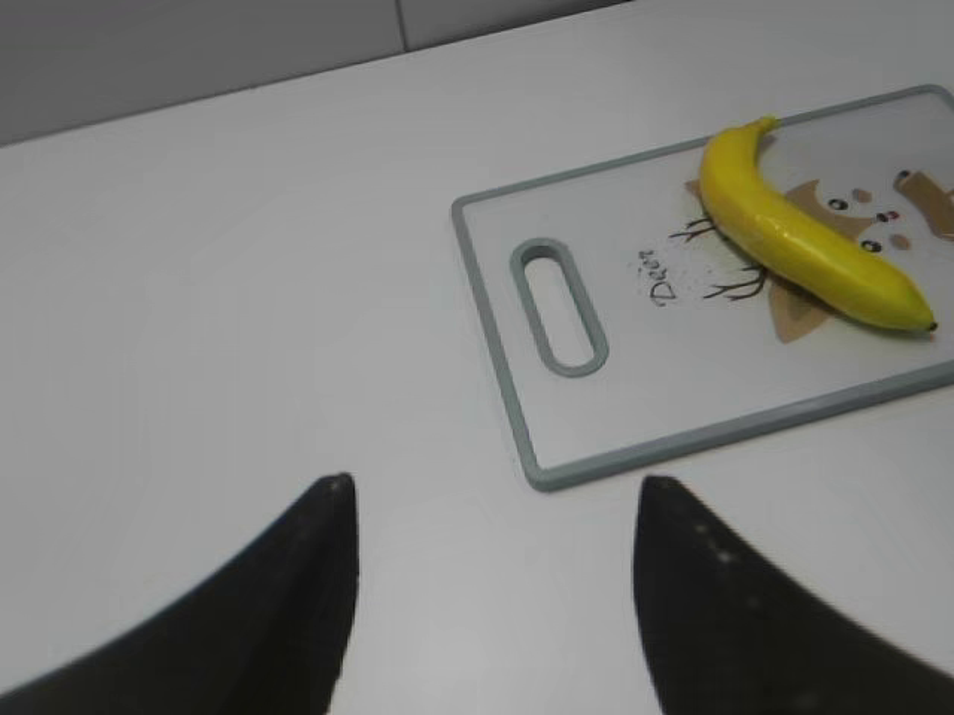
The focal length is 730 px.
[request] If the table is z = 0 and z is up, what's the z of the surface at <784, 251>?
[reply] Its height is 31 mm.
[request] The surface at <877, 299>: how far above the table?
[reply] It's 29 mm up.
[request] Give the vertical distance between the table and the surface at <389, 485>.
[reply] It's 0 mm up.
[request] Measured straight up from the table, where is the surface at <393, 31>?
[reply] It's 19 mm up.
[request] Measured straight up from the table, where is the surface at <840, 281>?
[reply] Its height is 32 mm.
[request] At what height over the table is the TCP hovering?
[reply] The tips are 241 mm up.
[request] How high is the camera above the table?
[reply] It's 356 mm up.
